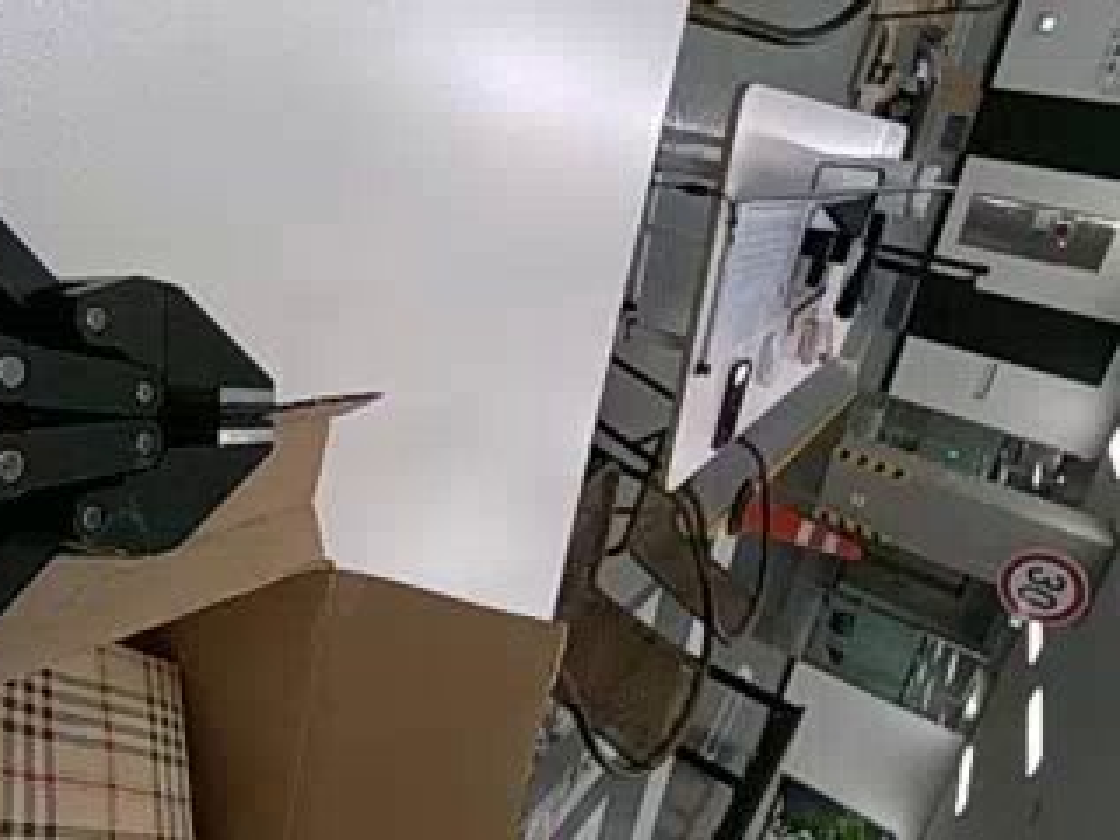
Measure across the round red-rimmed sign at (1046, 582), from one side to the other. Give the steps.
Real size ≈ 39.8 cm
Edges: (1035, 618), (1056, 555)
Apparent size = √((1056 - 1035)² + (618 - 555)²) = 66 px
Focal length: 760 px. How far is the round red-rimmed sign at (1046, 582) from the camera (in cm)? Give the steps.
Distance from the camera = focal length × real size / apparent size = 760 × 39.8 / 66 = 458.3 cm
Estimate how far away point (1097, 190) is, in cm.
839.3
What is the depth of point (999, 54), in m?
8.55
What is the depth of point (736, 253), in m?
1.07
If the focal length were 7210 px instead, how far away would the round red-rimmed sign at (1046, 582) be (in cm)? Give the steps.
Distance from the camera = focal length × real size / apparent size = 7210 × 39.8 / 66 = 4347.8 cm
